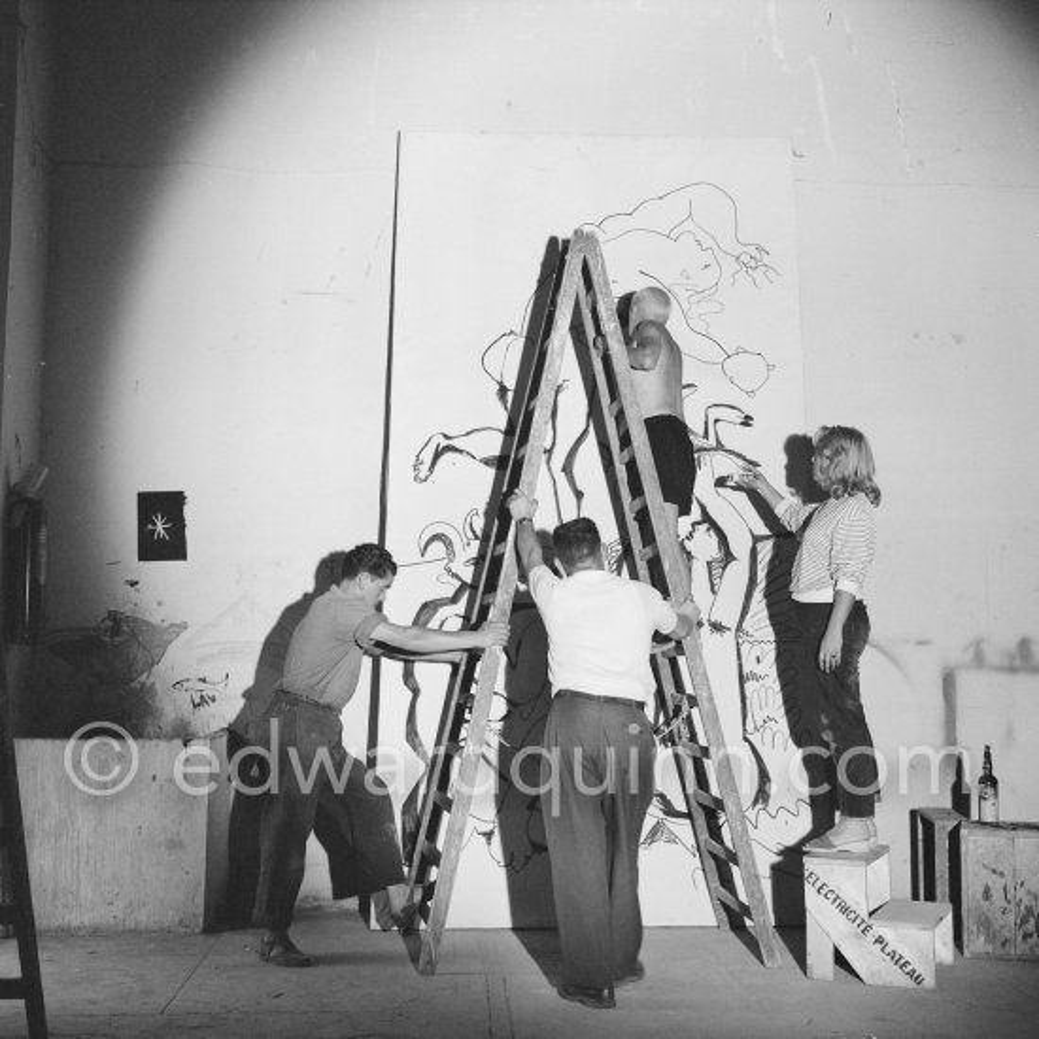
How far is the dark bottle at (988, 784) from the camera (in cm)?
453.1
